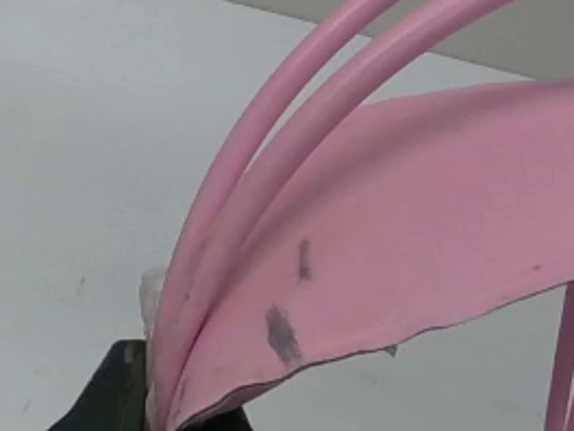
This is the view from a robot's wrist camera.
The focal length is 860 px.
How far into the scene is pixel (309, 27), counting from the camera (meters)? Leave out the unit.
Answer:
0.833
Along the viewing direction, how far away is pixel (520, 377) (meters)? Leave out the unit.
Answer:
0.697
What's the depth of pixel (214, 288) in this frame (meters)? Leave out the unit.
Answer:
0.110
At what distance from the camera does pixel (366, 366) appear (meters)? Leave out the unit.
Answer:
0.669
